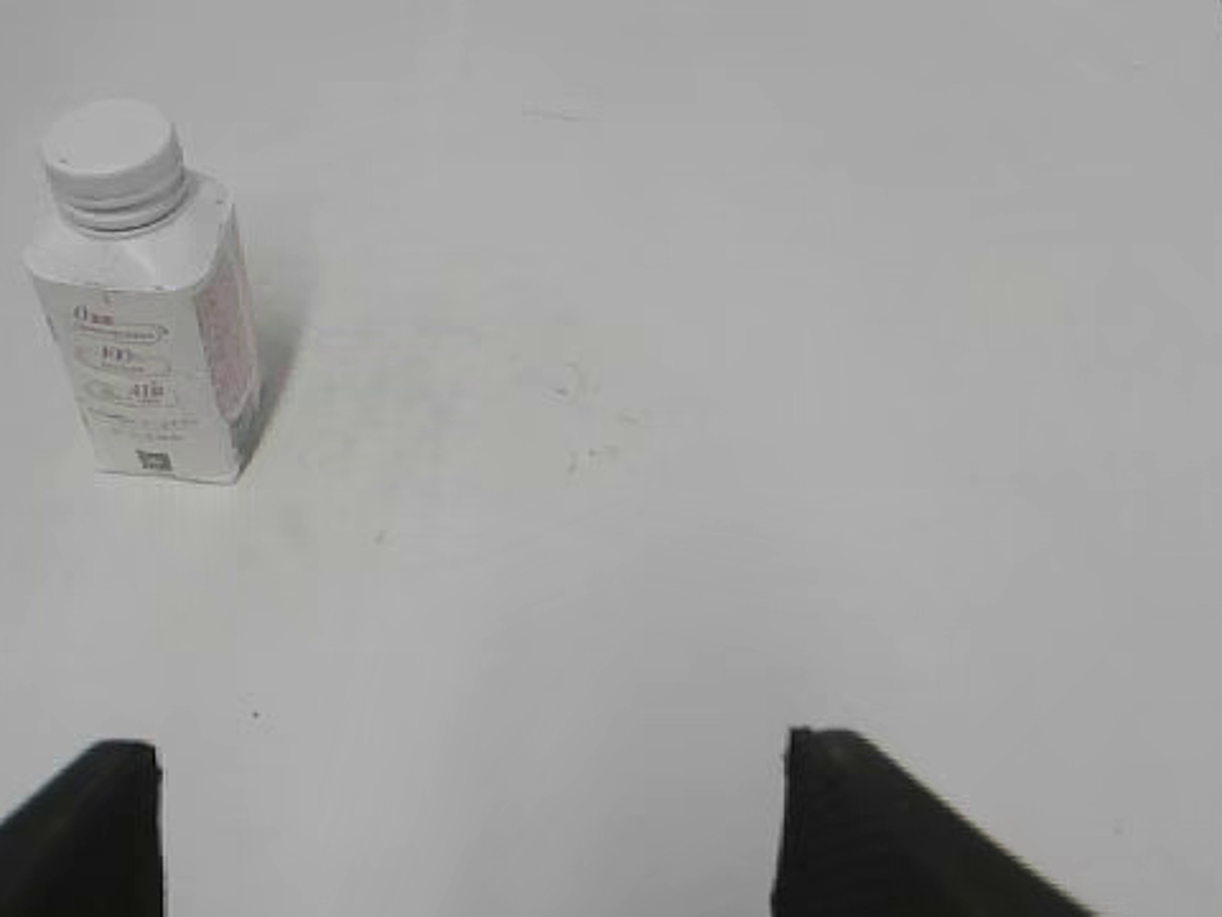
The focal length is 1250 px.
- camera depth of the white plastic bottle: 14.7 inches
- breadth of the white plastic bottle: 2.5 inches
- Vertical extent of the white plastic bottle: 4.8 inches
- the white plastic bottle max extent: 4.9 inches
